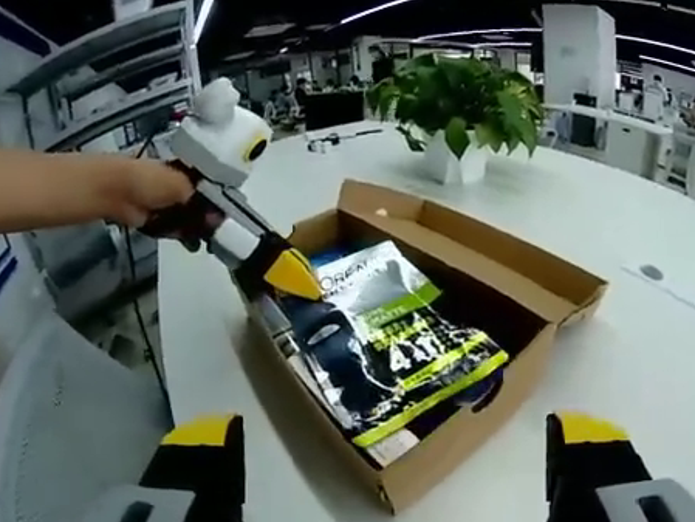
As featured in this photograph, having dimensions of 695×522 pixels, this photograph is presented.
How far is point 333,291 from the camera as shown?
27.0 cm

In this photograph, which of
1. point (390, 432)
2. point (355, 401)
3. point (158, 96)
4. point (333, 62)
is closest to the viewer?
point (390, 432)

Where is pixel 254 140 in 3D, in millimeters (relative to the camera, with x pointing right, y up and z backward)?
(-79, 99, -250)

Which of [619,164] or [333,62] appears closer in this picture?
[619,164]

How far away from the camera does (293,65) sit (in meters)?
5.886

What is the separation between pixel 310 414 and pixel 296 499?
0.081 meters

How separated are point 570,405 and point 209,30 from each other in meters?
6.699

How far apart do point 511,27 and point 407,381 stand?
6843 mm

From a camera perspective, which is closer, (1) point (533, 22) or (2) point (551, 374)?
(2) point (551, 374)

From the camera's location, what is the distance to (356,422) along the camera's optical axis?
181mm

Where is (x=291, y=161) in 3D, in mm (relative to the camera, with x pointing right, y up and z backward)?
(-201, 347, -1102)

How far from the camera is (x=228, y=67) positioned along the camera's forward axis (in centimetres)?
555.3

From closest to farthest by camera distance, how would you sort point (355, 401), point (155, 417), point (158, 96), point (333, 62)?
point (355, 401) < point (155, 417) < point (158, 96) < point (333, 62)

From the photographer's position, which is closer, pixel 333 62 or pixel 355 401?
pixel 355 401

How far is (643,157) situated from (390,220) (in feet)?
9.657

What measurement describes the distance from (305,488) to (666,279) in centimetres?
52.3

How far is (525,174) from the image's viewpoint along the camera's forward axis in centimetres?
70.8

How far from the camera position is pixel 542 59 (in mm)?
4221

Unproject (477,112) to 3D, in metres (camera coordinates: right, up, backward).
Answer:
(0.239, 0.289, -0.543)

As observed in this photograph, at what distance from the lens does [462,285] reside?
0.258 m

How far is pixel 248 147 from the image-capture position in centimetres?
24.9

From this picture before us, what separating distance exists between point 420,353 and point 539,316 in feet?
0.289

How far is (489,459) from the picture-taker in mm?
194
